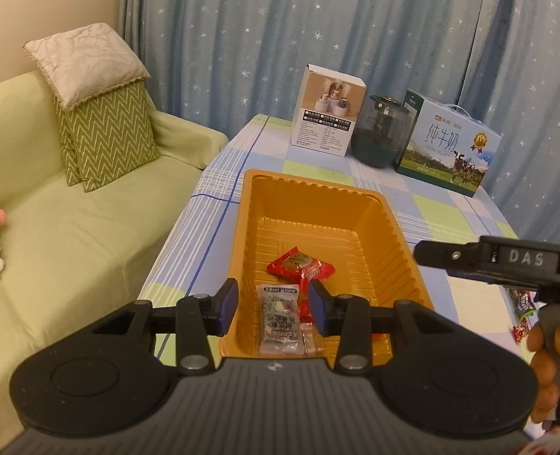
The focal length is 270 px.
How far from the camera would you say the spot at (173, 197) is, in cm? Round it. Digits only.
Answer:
92
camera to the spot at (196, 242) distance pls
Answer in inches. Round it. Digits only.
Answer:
14
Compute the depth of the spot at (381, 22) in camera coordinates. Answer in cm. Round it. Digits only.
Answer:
63
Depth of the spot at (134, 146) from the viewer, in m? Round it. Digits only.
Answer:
0.94
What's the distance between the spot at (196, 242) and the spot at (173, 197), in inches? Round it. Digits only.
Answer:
25
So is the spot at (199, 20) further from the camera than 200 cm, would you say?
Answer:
No
